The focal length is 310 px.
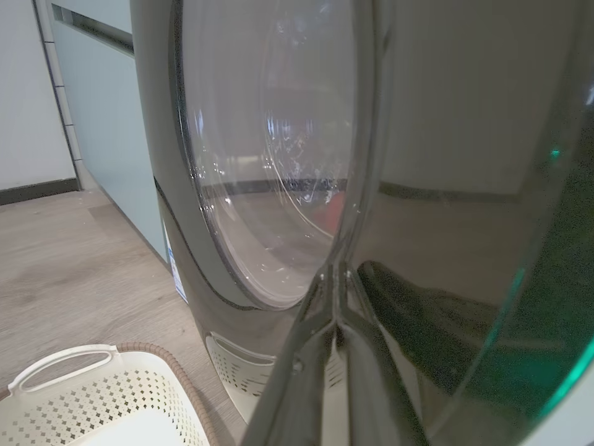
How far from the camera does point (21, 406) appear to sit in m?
0.379

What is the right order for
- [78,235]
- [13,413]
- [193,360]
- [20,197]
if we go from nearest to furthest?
[13,413] → [193,360] → [78,235] → [20,197]

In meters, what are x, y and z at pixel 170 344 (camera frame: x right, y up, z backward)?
(-0.248, -0.241, -0.619)

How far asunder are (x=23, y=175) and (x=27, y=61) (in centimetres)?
32.3

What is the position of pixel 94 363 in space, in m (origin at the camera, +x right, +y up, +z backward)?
(-0.270, -0.188, -0.425)

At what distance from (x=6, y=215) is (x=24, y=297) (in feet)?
1.223

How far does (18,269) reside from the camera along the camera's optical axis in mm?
742

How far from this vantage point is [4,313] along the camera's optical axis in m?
0.637

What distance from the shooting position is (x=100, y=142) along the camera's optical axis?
2.431ft

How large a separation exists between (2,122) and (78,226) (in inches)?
12.71

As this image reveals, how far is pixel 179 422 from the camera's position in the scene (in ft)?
1.414

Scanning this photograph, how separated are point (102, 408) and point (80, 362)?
0.099 m

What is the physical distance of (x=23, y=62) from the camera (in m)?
0.793

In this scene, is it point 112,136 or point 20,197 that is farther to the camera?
point 20,197

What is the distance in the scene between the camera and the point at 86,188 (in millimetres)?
1063

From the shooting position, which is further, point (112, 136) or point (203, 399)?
point (112, 136)

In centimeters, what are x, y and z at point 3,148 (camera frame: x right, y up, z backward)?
(-79.3, 20.3, -86.5)

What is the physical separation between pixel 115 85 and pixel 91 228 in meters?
0.511

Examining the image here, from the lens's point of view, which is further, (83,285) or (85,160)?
(85,160)

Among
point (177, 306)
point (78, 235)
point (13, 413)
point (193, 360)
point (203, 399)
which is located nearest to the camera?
point (13, 413)

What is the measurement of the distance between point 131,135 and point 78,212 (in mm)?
547

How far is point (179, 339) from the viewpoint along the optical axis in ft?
2.074

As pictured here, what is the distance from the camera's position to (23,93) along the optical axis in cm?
82.7
